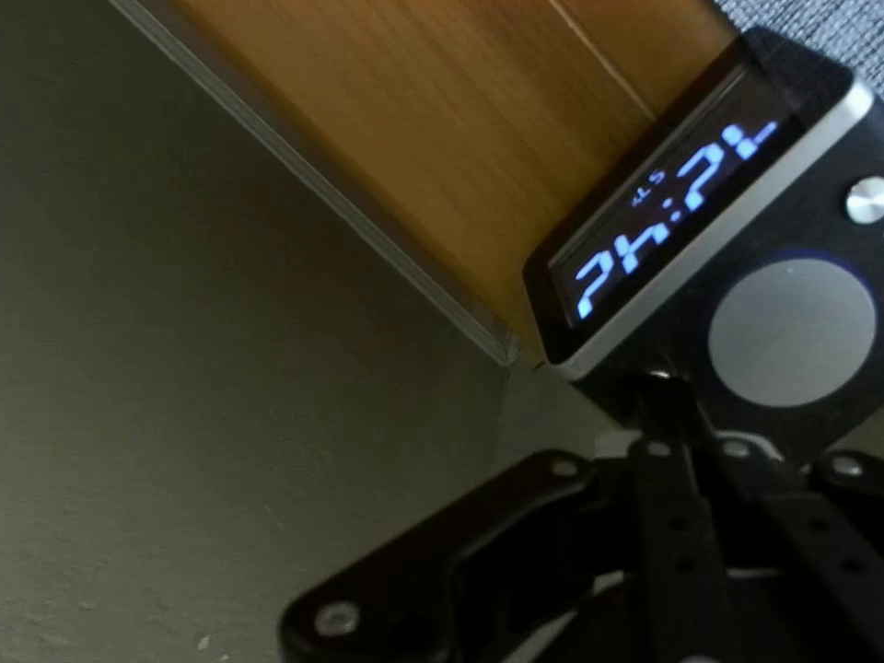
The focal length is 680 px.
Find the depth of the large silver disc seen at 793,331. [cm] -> around 16.2 cm
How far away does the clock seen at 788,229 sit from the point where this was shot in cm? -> around 15.5 cm
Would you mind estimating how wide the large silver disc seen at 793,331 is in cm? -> around 4.0 cm
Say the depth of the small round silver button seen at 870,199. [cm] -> around 15.0 cm
